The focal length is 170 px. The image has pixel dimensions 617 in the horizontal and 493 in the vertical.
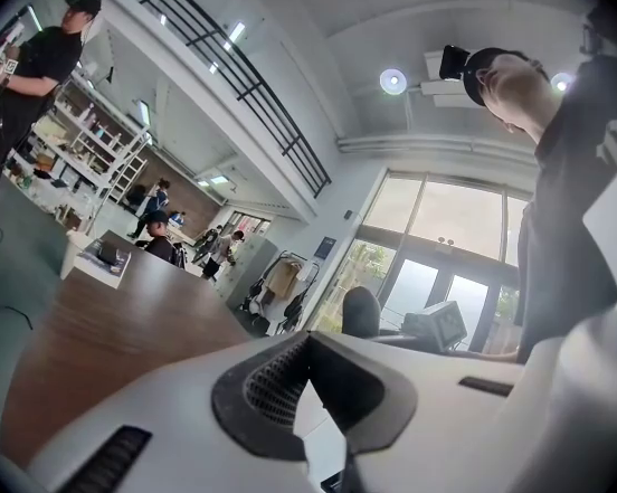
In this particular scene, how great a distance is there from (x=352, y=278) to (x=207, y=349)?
280.6 cm

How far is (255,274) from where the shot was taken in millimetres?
3460

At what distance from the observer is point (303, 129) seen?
3.21 m

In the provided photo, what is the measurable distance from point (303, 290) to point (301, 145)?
2908 mm

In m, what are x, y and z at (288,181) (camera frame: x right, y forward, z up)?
(-0.369, 3.069, 1.235)

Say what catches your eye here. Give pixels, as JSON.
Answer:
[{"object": "brown table", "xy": [89, 328]}]

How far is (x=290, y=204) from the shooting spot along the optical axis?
333.4 cm

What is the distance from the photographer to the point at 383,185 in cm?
357.8

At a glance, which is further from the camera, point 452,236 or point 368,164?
point 368,164

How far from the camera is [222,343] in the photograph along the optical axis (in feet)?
1.91

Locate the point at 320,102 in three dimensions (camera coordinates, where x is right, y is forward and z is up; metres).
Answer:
(0.284, 3.174, 3.321)

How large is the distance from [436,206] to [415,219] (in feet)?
1.73

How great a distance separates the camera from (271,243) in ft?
11.76

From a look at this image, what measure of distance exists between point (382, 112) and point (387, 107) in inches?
6.48

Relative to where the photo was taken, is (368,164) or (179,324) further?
(368,164)

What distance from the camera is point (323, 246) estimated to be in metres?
3.30

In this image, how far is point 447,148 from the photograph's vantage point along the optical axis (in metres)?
2.46

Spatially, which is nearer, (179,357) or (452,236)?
(179,357)
